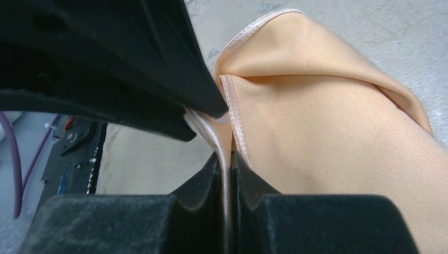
Lateral shift needed to align the end effector with the cloth at (330, 123)?
A: left by 5.9 cm
B: right by 5.9 cm
Answer: B
